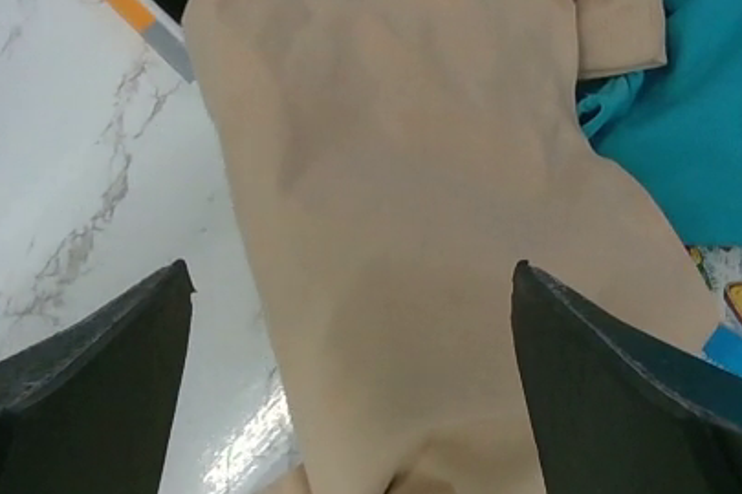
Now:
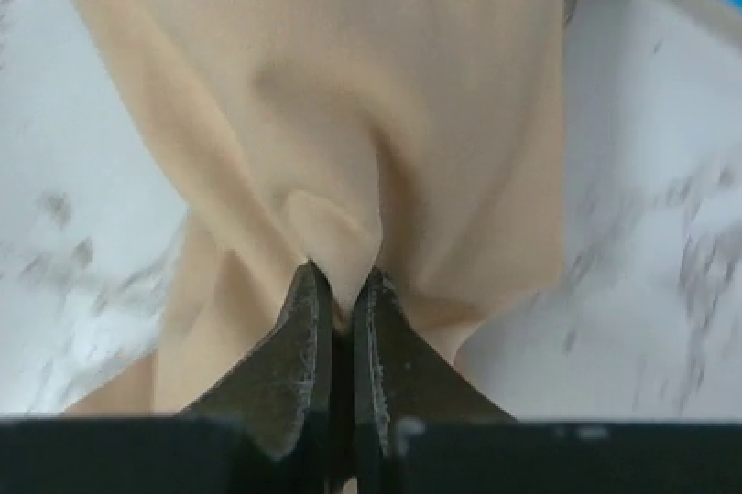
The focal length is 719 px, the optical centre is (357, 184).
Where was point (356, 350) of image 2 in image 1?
on the gripper
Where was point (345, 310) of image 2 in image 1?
on the gripper
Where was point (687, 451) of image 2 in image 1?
on the gripper
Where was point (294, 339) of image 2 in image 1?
on the gripper
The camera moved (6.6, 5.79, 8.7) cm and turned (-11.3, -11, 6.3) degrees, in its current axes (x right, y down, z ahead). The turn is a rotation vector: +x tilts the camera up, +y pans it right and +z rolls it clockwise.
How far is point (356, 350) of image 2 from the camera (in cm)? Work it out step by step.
Same point in image 1: it moves with the camera, so can't triangulate
Depth by eye: about 10.2 cm
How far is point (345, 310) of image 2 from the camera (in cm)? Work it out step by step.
Same point in image 1: it moves with the camera, so can't triangulate
Depth by eye: about 12.1 cm
